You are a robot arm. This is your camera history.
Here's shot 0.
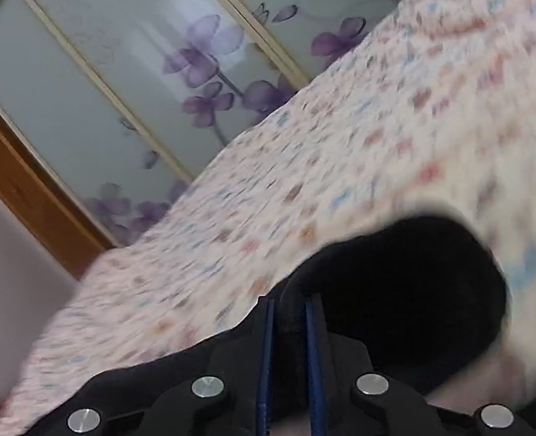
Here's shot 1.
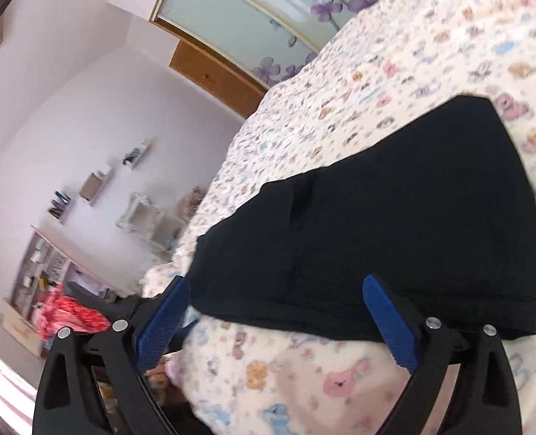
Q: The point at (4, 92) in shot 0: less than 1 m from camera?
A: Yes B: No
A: B
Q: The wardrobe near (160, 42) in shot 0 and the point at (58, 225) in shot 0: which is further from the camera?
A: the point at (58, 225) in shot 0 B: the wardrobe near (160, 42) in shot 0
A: A
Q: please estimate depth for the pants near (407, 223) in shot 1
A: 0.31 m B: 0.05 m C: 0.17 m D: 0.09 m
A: C
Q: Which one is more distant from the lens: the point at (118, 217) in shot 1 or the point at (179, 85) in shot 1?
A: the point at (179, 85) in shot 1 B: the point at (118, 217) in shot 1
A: A
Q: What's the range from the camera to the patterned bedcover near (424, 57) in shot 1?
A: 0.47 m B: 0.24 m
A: B
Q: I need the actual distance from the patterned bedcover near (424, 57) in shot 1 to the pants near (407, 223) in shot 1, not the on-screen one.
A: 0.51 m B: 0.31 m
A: B
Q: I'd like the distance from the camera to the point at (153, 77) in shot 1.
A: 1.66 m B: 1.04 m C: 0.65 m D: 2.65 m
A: D
